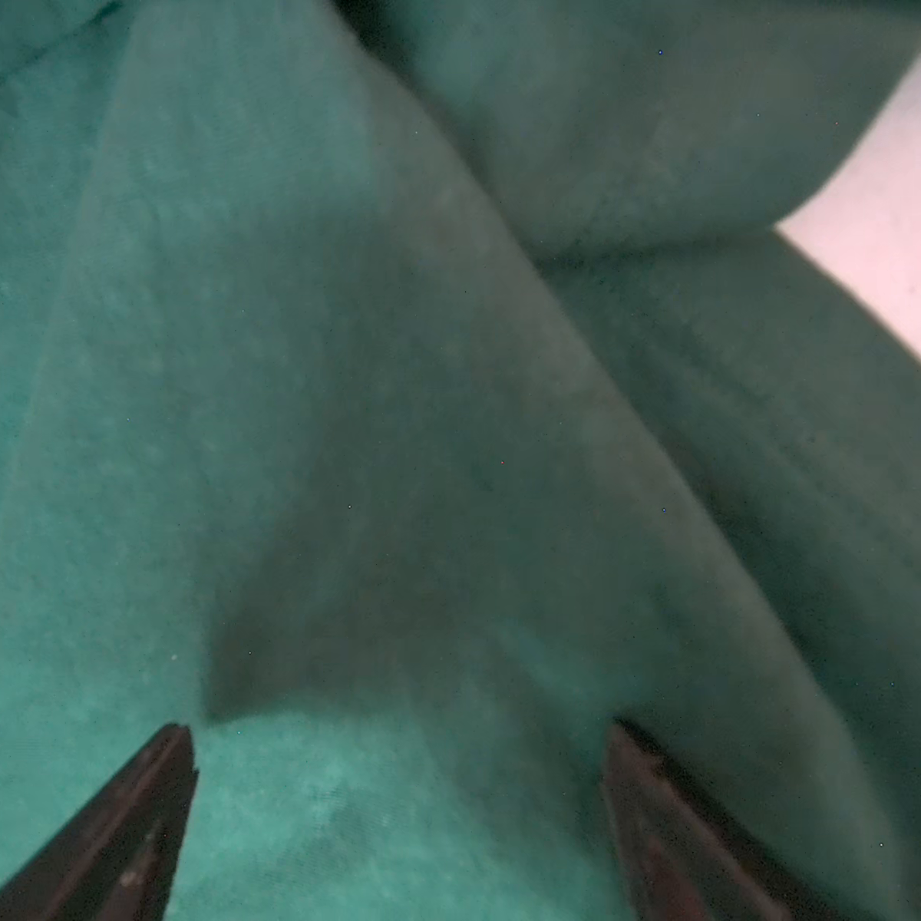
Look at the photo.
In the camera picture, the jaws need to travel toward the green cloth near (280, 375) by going up.
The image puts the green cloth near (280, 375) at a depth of 0.091 m.
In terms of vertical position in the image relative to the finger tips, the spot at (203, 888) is further down.
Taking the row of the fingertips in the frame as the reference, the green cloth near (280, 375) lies above it.
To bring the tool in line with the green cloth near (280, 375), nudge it left.
